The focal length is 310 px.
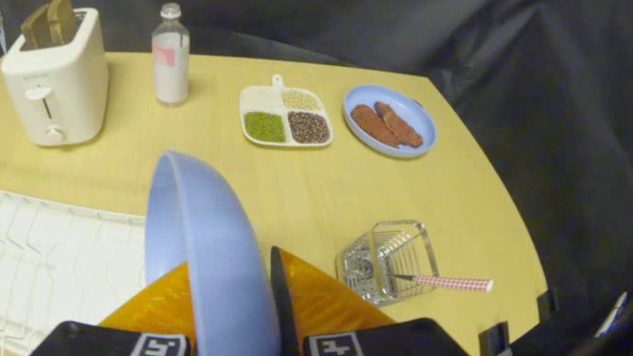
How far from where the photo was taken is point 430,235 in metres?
0.479

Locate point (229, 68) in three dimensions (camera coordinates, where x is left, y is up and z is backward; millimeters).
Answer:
(180, 265, -606)

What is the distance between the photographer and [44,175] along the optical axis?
12.68 inches

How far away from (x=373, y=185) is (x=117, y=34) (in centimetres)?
79.1

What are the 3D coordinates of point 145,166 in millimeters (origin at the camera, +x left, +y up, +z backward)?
(242, 14, -400)

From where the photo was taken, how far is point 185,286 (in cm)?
10.7

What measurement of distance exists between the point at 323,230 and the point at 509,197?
1.530 ft

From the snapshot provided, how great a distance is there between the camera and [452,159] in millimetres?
630

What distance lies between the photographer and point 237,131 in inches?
19.66

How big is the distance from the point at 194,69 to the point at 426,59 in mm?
684

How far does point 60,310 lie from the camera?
0.229 meters

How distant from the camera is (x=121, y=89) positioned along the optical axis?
0.473 meters

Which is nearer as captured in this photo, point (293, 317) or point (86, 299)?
point (293, 317)

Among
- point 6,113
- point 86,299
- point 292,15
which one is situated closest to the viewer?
point 86,299

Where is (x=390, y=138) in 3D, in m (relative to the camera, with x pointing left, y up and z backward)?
(-0.141, 0.081, -0.580)

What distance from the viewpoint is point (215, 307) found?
0.077m

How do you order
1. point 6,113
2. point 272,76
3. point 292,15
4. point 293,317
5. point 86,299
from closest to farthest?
point 293,317
point 86,299
point 6,113
point 272,76
point 292,15

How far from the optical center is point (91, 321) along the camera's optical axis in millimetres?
240

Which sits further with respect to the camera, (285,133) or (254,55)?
(254,55)

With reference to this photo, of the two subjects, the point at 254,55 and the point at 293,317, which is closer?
the point at 293,317

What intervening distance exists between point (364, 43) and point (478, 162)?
0.490 m

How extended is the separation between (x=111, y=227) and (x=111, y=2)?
689 millimetres

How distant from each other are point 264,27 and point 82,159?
0.618 m
